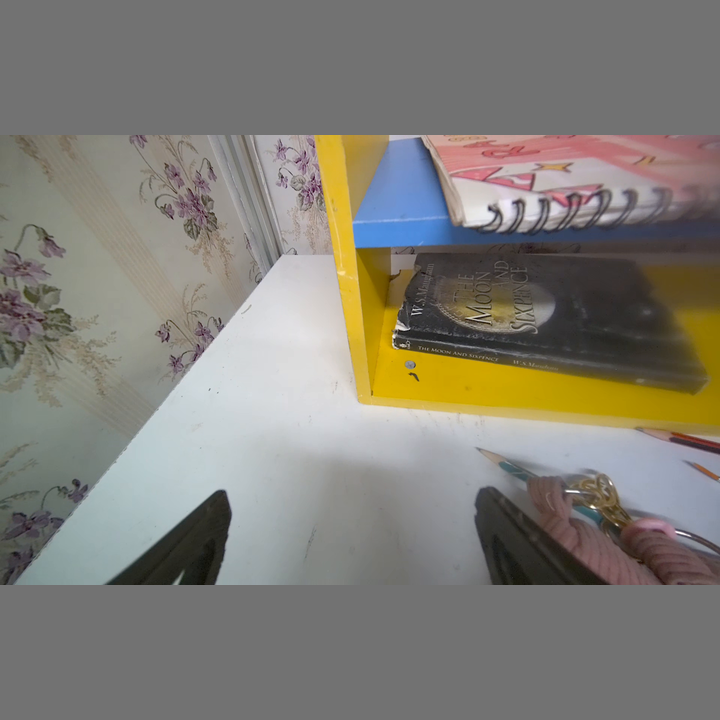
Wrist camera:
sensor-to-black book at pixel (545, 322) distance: 221 millimetres
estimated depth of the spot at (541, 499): 141 millimetres
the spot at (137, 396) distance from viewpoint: 283 millimetres
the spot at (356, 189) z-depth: 123 millimetres
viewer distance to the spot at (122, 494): 196 millimetres
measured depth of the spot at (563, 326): 215 millimetres
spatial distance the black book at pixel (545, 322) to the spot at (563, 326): 13 millimetres
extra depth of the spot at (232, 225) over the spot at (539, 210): 311 millimetres
